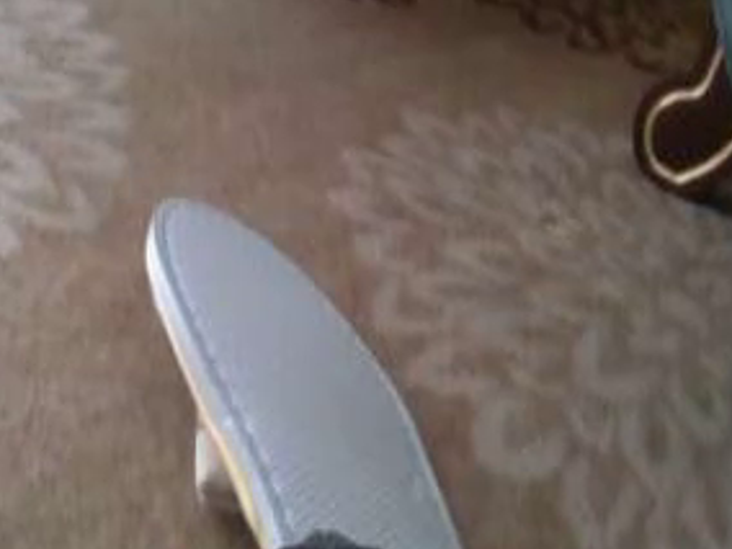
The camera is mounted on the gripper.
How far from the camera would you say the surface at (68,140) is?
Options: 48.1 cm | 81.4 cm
48.1 cm
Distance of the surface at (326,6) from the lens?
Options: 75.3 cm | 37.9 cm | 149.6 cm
75.3 cm
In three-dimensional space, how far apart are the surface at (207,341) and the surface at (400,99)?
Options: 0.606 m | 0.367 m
0.367 m
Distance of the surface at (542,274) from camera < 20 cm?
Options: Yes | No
No
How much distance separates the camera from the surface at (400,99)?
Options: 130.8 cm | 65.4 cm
65.4 cm
